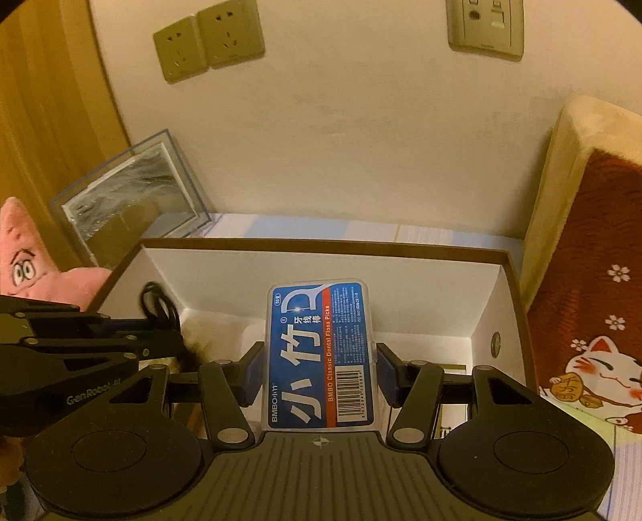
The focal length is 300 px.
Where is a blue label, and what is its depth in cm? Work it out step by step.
Location: (319, 386)
Edge pixels: (269, 359), (369, 353)
Size in the image = sqrt((369 - 269)^2 + (359 - 353)^2) = 100 px
Real size: about 4.2 cm
Distance from the camera = focal length * real size / size in the image = 300 * 4.2 / 100 = 12.6 cm
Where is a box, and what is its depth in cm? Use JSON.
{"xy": [446, 306], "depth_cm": 23.9}
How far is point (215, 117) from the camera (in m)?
0.362
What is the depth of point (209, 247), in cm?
25.0
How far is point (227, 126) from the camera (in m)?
0.368
